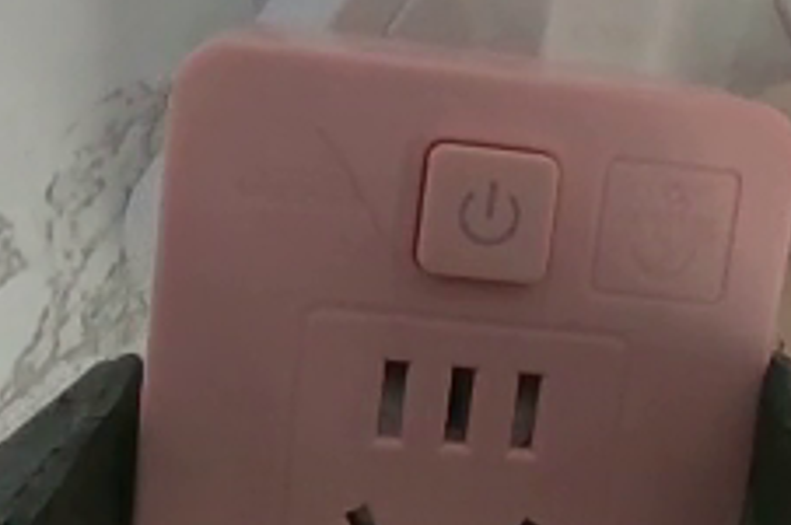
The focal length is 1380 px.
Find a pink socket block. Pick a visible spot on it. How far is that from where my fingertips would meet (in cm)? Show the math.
Where the fingertips would meet: at (449, 397), depth: about 14.9 cm
Pink socket block: at (470, 288), depth: about 12.6 cm
Forward = object depth - fingertip depth = 12.6 - 14.9 = -2.3 cm
Right of the fingertips: about 0.2 cm
Down from the fingertips: about -1.3 cm
Straight-line distance = sqrt(forward^2 + right^2 + down^2) = sqrt((-2.3)^2 + 0.2^2 + (-1.3)^2) = 2.6 cm
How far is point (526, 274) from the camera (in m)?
0.126
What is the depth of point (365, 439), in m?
0.127
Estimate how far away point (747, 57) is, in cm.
22.1
